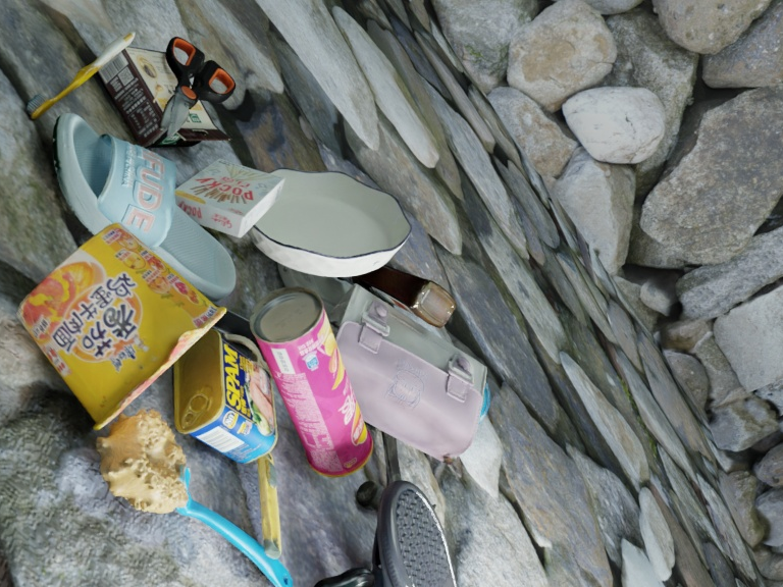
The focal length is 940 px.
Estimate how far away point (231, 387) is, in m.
0.832
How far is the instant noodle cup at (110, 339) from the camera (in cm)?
72.3
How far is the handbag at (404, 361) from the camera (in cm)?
108.7
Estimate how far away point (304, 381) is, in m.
0.867
